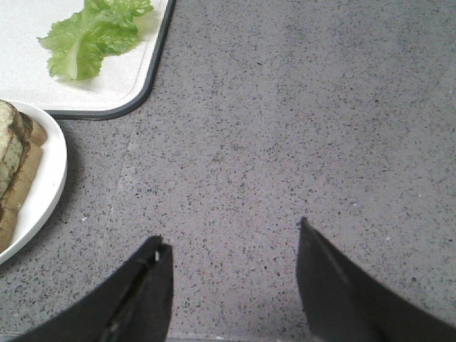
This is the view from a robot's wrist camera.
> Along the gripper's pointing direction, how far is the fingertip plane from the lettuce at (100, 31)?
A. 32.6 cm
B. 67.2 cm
A
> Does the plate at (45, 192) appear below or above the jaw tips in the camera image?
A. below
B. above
B
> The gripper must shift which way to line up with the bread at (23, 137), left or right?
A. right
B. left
B
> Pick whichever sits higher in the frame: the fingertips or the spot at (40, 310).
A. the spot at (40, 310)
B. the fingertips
B
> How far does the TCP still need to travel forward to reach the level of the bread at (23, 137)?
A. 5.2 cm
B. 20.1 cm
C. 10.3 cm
B
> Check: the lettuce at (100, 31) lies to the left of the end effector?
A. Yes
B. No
A
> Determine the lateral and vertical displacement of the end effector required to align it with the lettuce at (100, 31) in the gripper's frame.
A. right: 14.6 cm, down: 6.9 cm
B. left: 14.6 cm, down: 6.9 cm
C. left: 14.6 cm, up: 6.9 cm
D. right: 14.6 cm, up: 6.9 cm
C
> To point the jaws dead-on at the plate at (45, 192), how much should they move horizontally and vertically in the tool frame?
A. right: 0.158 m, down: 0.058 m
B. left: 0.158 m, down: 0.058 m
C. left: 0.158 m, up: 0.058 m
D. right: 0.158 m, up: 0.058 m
B
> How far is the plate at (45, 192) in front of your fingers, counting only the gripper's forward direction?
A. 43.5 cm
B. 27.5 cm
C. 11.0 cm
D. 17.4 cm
D
